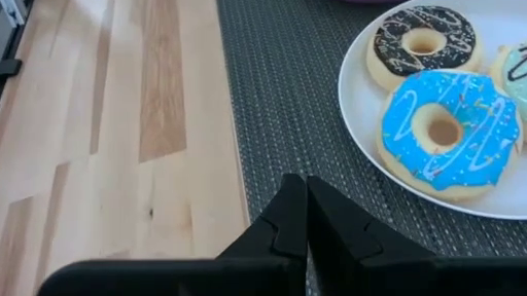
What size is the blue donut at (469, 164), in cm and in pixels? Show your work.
Physical span ≈ 7.0 cm
Edges: (451, 72), (451, 185)
Span in pixels = 185 − 72 = 113 px
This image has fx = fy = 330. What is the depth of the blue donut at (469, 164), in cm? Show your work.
Depth = focal length × physical span / span in pixels = 330 × 7.0 / 113 = 20.4 cm
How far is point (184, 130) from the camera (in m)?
0.300
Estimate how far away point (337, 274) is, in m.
0.070
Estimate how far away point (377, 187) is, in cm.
23.3
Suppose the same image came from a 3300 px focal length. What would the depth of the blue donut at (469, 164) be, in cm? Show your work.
Depth = focal length × physical span / span in pixels = 3300 × 7.0 / 113 = 204.4 cm
